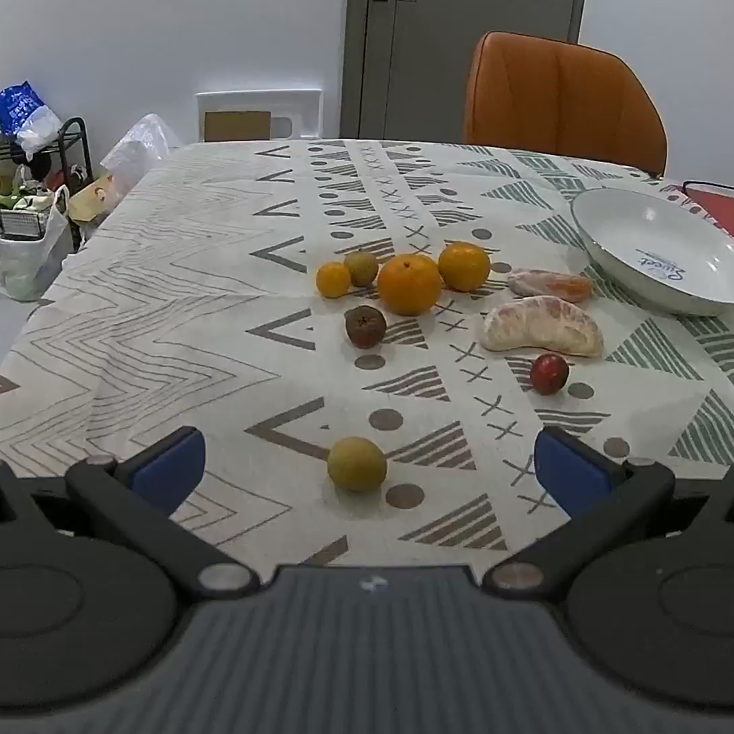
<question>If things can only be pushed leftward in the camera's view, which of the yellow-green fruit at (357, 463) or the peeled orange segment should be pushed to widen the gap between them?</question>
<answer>the yellow-green fruit</answer>
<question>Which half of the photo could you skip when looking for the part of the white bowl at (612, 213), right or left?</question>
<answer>left</answer>
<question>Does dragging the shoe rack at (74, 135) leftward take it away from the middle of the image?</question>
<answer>yes</answer>
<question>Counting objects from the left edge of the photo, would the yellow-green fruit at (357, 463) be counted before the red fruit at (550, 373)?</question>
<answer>yes</answer>
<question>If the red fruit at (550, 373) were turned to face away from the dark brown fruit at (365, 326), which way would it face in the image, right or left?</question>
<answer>right</answer>
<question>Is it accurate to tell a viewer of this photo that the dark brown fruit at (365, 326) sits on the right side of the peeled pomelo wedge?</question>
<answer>no</answer>
